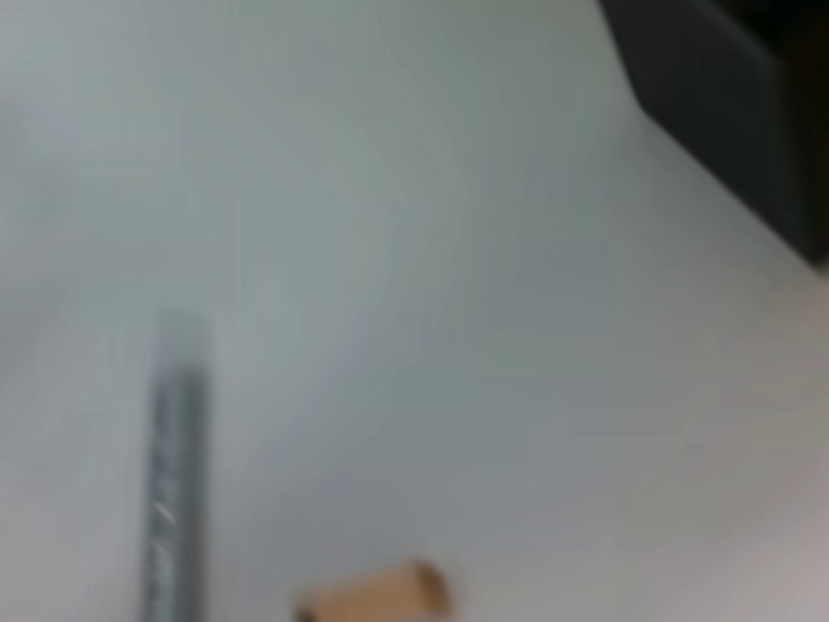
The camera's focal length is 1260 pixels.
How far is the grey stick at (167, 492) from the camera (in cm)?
33.0
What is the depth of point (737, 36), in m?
0.230
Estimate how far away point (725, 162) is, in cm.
30.4
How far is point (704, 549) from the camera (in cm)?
28.6
